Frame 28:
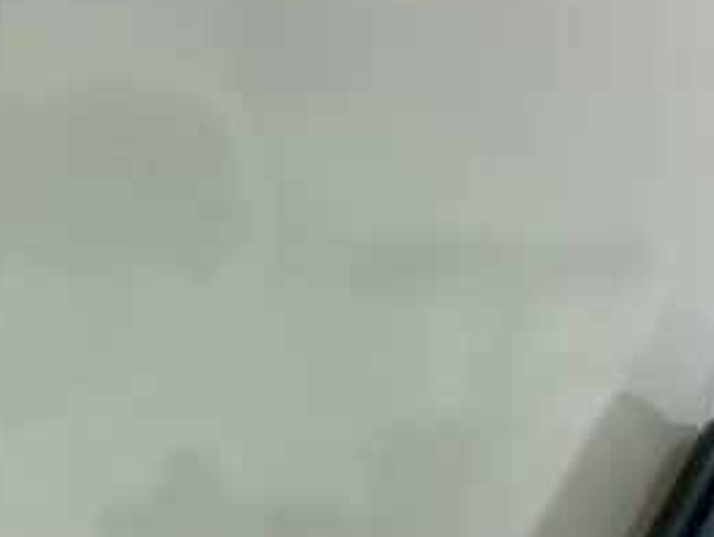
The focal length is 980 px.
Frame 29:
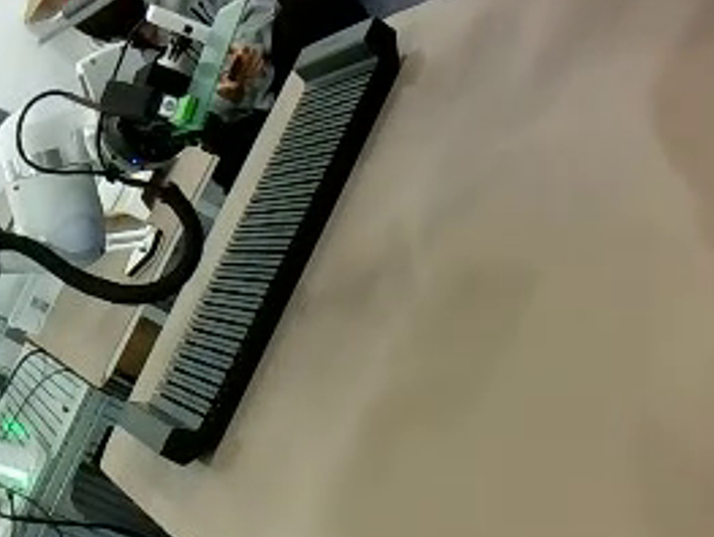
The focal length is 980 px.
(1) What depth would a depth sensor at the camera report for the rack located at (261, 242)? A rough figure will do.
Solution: 99cm
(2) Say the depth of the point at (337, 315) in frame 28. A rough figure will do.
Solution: 28cm
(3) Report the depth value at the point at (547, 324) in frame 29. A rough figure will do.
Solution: 58cm
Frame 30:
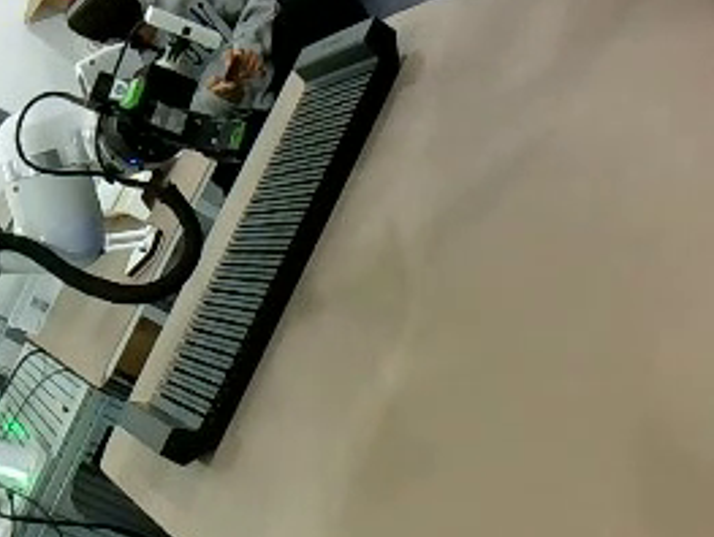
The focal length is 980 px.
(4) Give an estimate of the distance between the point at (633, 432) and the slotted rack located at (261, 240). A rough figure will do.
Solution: 58cm
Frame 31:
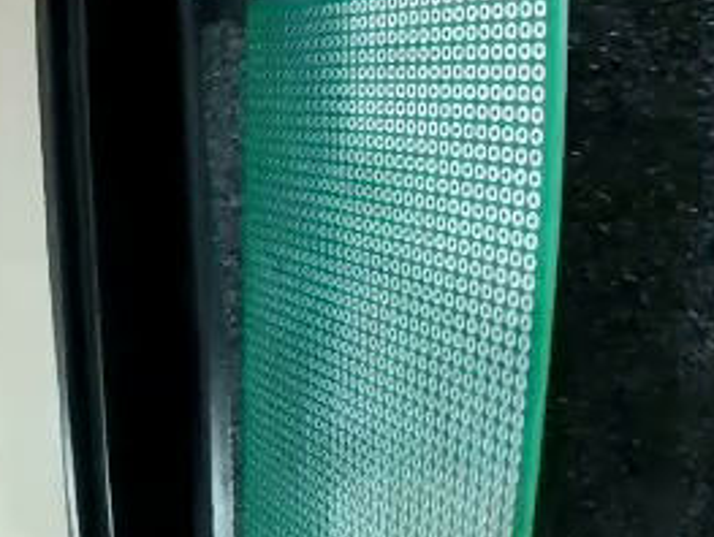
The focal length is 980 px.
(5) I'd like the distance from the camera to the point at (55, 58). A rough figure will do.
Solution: 17cm
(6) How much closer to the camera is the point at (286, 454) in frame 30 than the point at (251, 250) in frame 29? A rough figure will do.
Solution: 24cm
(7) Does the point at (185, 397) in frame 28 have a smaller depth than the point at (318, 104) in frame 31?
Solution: no
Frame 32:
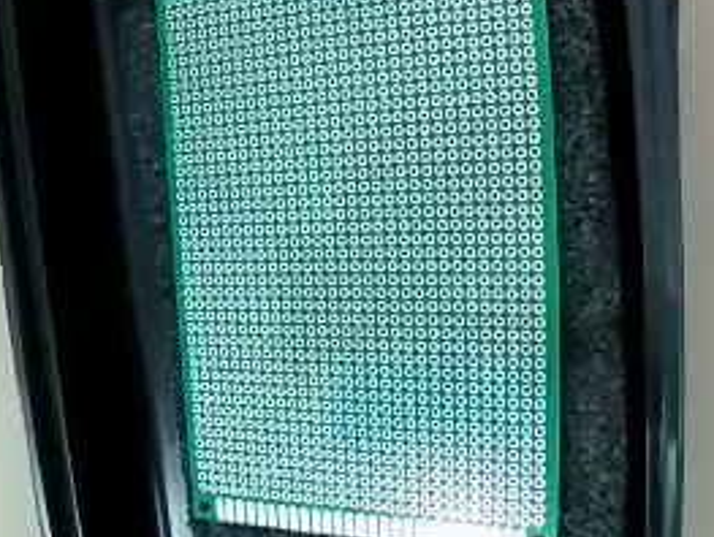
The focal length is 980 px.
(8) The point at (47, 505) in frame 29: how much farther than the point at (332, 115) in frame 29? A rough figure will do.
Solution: 100cm
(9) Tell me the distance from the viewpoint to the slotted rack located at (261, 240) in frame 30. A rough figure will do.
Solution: 99cm
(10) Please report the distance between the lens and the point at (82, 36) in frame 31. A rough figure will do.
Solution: 17cm
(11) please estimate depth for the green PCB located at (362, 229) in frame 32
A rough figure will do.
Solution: 19cm
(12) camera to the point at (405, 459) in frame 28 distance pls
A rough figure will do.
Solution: 27cm
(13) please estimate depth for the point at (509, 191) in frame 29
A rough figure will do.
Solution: 69cm
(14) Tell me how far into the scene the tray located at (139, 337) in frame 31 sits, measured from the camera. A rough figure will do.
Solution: 19cm
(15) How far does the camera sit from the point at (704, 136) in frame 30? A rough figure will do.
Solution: 53cm
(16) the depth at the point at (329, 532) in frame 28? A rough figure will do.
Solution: 26cm
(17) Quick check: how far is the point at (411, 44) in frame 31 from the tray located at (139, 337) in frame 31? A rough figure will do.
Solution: 8cm
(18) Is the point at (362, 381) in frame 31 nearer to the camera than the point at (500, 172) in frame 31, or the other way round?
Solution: the point at (500, 172) in frame 31
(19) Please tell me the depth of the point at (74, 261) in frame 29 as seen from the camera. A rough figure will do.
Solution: 98cm
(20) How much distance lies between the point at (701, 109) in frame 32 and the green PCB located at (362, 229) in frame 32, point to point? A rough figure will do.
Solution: 7cm
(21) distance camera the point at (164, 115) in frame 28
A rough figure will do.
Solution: 27cm
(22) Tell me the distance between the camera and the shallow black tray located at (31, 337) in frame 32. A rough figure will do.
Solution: 20cm
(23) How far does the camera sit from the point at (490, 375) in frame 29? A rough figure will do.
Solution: 60cm
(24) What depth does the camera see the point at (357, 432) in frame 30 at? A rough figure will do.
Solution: 70cm
